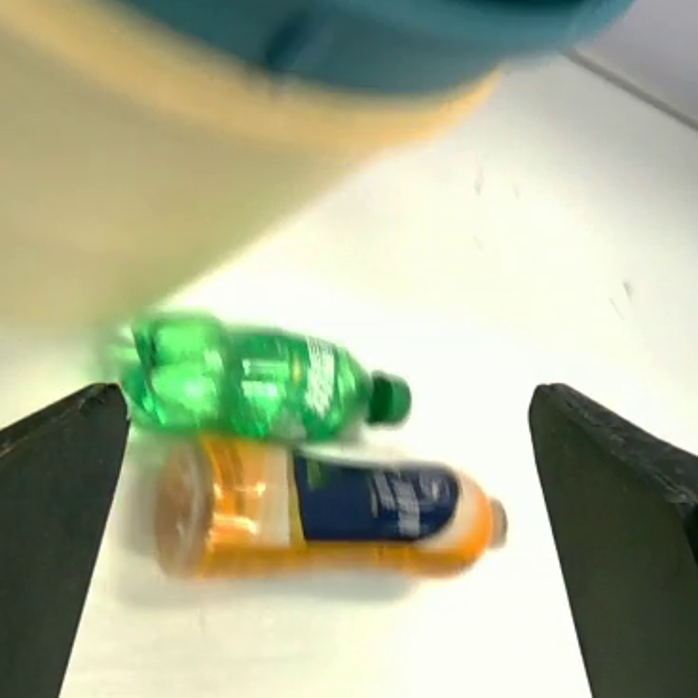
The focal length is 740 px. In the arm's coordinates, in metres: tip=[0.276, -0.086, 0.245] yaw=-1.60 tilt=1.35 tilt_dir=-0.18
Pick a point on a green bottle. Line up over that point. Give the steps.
Green bottle: pixel (203, 376)
Spot straight below the gripper: (40, 532)
Offset right in the image: about 0.052 m
Offset up in the image: about 0.070 m
Image right, in the arm's axes = (cos(yaw), sin(yaw)) = (cos(-1.60), sin(-1.60)) = (-0.029, -1.000)
Image up, in the arm's axes = (-sin(yaw), cos(yaw)) = (1.000, -0.029)
Move = offset right * image right + offset up * image up = 0.052 * (-0.029, -1.000) + 0.070 * (1.000, -0.029) = (0.068, -0.054) m
New position = tip + move = (0.276, -0.086) + (0.068, -0.054) = (0.344, -0.140) m
Distance to move = sqrt(0.068^2 + (-0.054)^2) = 0.087 m
Lined up already (within 0.02 m)? 0.087 >= 0.02, so no
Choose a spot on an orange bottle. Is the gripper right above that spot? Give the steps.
Orange bottle: pixel (245, 509)
Spot straight below the gripper: (40, 532)
Offset right in the image: about 0.071 m
Offset up in the image: about 0.008 m
Image right, in the arm's axes = (cos(yaw), sin(yaw)) = (cos(-1.60), sin(-1.60)) = (-0.029, -1.000)
Image up, in the arm's axes = (-sin(yaw), cos(yaw)) = (1.000, -0.029)
Move = offset right * image right + offset up * image up = 0.071 * (-0.029, -1.000) + 0.008 * (1.000, -0.029) = (0.006, -0.071) m
New position = tip + move = (0.276, -0.086) + (0.006, -0.071) = (0.282, -0.157) m
Distance to move = sqrt(0.006^2 + (-0.071)^2) = 0.071 m
Lined up (within 0.02 m)? 0.071 >= 0.02, so no
